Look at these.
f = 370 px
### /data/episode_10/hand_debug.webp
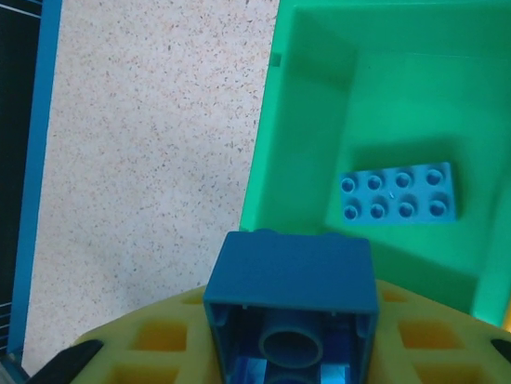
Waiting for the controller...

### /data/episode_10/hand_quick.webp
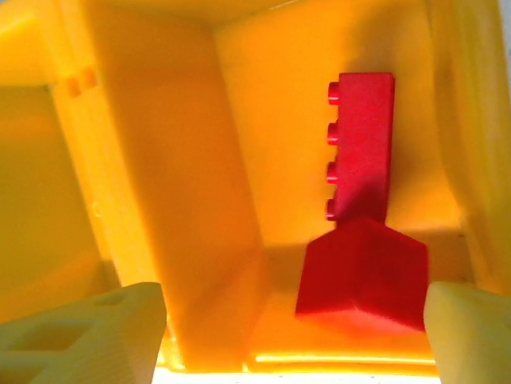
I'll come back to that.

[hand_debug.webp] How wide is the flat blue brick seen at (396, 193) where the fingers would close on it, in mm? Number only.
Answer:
31
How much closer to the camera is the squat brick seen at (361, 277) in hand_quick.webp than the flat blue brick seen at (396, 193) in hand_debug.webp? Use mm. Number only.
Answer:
88
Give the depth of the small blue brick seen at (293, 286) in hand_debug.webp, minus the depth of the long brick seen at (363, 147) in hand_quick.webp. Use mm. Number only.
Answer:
-73
